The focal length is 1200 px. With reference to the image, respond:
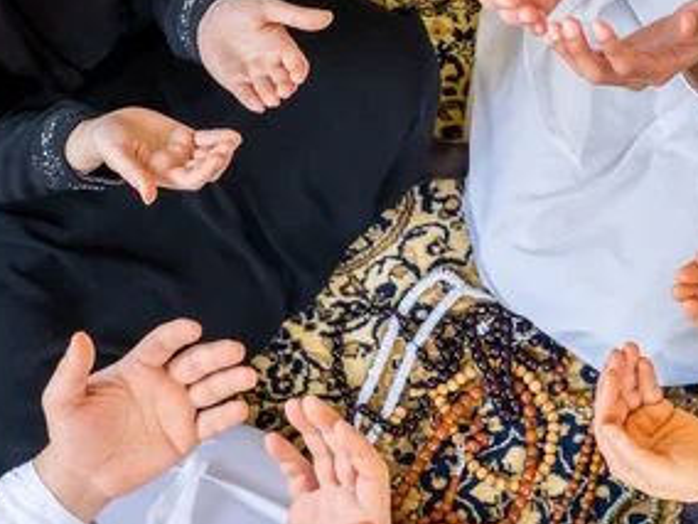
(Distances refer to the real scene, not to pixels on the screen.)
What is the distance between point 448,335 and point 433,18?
49 centimetres

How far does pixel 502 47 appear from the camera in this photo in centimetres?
148

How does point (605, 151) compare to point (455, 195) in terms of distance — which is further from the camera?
point (455, 195)

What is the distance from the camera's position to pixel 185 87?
1442 millimetres

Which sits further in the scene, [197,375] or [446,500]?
[446,500]

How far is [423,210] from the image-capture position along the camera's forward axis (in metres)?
1.65

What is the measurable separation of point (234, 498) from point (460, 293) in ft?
1.57

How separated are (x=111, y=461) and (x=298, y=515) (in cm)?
17

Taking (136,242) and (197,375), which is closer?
(197,375)

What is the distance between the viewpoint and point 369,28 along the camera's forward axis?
1.44 metres

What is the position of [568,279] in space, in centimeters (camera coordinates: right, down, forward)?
(26, 2, 139)

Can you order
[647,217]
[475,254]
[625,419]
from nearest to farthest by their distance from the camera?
[625,419], [647,217], [475,254]

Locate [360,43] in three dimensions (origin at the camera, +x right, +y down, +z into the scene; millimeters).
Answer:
(14, -262, 1428)

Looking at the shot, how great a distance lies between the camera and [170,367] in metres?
1.10

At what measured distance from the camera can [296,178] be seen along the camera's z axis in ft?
4.67

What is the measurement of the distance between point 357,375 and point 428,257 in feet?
0.62

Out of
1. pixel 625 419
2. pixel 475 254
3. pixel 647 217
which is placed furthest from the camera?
pixel 475 254

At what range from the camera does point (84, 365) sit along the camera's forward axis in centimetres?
106

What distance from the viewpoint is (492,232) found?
1.46 meters

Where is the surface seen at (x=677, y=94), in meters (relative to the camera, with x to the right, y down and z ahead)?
(0.37, -0.19, 1.32)

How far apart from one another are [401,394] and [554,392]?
0.20 metres

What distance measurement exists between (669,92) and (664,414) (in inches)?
16.3

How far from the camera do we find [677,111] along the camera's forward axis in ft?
4.33
